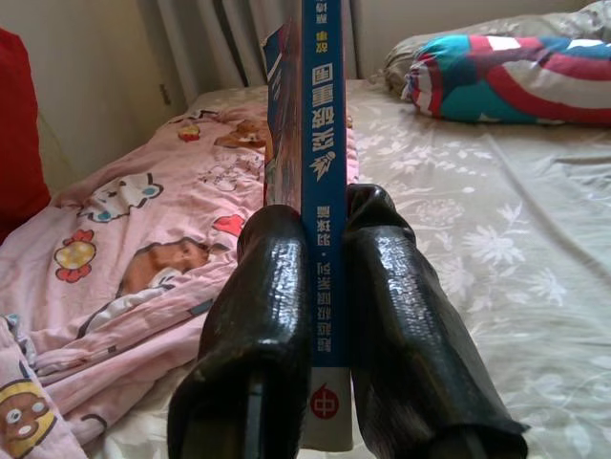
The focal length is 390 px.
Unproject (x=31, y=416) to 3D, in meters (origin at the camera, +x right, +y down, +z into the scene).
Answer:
(-0.280, 0.197, 0.398)

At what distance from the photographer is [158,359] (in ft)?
1.580

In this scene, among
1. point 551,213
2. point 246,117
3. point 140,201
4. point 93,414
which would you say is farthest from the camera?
point 246,117

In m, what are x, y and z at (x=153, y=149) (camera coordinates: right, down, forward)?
(-0.406, -0.208, 1.039)

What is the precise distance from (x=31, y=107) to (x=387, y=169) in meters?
0.760

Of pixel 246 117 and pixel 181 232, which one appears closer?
pixel 181 232

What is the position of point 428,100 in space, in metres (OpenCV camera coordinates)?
(0.338, -0.336, 1.021)

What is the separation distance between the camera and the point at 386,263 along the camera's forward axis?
0.069 m

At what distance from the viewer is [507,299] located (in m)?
0.539

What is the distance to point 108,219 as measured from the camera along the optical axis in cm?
79.0

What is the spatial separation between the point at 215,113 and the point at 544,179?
911mm

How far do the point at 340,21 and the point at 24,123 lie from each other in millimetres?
897

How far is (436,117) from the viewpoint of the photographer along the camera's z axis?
1042 mm

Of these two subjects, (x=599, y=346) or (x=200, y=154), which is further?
(x=200, y=154)

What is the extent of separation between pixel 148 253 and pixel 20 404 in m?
0.316

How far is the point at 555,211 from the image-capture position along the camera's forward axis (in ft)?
2.224

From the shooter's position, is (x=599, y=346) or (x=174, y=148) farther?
(x=174, y=148)

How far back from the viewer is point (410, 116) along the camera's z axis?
109.1cm

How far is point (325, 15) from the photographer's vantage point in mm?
93

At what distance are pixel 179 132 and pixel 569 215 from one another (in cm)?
97.1

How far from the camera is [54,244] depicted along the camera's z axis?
2.405 ft

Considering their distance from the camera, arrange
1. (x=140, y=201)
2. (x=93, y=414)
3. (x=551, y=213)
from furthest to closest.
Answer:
1. (x=140, y=201)
2. (x=551, y=213)
3. (x=93, y=414)

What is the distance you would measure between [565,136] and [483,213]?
1.237 feet
